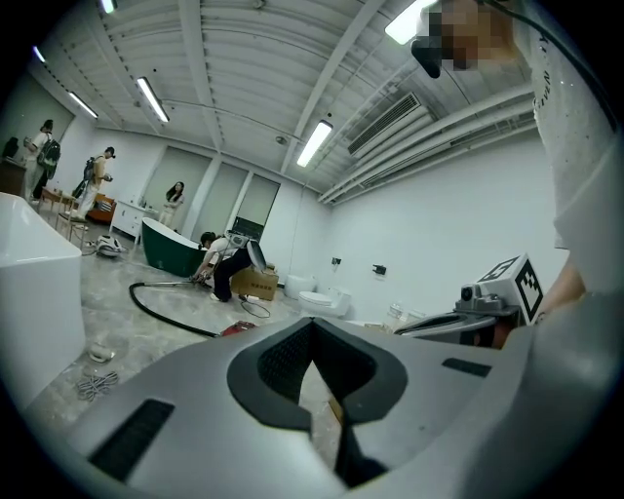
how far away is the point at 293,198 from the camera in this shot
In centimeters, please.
380.3 cm

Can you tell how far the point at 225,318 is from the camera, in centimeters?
142.3 cm

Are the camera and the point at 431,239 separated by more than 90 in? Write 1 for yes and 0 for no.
0

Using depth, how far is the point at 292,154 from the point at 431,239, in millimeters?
2926 mm

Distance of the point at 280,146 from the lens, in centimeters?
268.1 cm

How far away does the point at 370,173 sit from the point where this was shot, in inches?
88.1 in

